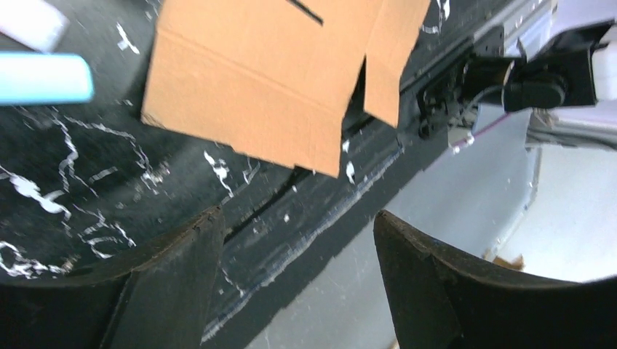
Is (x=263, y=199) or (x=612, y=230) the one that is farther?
(x=612, y=230)

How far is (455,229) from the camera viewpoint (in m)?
0.573

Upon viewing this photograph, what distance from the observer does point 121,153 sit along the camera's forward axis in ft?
0.658

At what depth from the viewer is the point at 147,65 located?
195mm

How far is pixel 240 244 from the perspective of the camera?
28.6 centimetres

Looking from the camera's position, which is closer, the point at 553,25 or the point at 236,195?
the point at 236,195

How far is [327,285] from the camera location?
1.247 feet

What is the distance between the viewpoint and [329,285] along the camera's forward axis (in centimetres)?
38.2

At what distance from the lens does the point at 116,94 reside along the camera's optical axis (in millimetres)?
189

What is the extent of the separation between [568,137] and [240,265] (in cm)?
70.0

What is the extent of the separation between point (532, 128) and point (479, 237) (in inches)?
10.11

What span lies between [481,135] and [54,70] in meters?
0.555

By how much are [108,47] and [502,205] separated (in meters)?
0.769

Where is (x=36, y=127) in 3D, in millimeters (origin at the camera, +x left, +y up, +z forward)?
(147, 27, 171)

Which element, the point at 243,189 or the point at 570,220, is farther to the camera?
the point at 570,220

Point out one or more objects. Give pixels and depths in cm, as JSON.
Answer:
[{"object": "flat brown cardboard paper box", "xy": [248, 81], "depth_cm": 23.9}, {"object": "blurred pale blue bar", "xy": [44, 77], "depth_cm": 15.4}]

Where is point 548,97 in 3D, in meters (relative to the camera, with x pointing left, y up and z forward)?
(-0.263, 0.086, 0.332)

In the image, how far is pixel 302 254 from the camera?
335 millimetres
